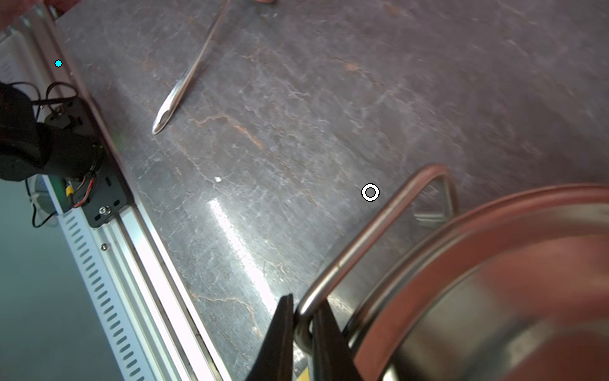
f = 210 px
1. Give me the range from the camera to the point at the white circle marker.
It's about 0.282 m away.
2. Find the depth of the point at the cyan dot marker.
Roughly 0.369 m from the viewpoint.
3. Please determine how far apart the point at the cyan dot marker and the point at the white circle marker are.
They're about 0.559 m apart.
